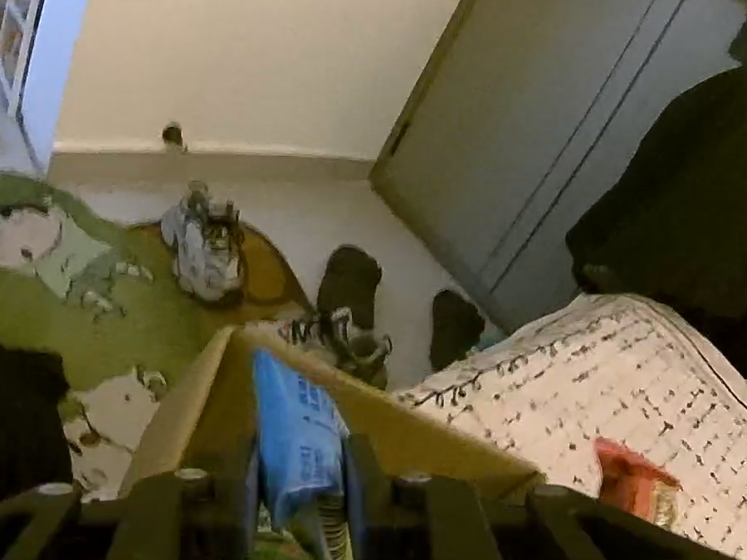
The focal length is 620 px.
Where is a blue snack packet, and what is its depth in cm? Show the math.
Position in the image: (300, 427)
Edge pixels: (258, 440), (346, 434)
Size in pixels = sqrt((346 - 258)^2 + (440 - 434)^2) = 88 px
Real size ≈ 2.0 cm
Distance from the camera = focal length * real size / size in pixels = 620 * 2.0 / 88 = 14.1 cm
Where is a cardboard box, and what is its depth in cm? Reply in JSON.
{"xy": [369, 412], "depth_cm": 23.8}
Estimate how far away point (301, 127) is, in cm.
141.7
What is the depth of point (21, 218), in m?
1.003
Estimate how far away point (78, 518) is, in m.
0.089
